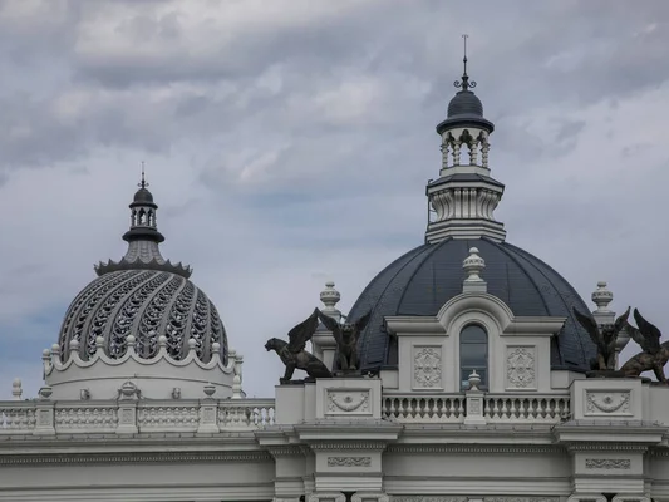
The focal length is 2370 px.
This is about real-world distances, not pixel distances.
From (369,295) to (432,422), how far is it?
6.49m

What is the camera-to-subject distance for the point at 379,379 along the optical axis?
203 feet

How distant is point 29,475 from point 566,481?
1413cm

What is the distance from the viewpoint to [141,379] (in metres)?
76.9

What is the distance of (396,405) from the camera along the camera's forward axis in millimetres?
62085

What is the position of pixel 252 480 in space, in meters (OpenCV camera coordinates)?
(-2.15, 6.04, 62.45)

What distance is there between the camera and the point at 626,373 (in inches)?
2448

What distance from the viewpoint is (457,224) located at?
69104 mm

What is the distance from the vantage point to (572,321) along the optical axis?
215 feet

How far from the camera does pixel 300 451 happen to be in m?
61.8

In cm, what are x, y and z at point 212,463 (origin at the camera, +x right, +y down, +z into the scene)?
(-321, 561, 6249)

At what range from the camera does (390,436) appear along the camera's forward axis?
60867 mm

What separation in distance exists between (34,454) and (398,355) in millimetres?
9960

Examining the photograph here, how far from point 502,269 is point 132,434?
11590 mm

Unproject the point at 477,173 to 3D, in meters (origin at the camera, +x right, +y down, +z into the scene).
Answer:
(4.23, -2.28, 70.04)

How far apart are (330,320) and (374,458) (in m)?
3.98

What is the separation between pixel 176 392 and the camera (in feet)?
250

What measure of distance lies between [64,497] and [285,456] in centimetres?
593
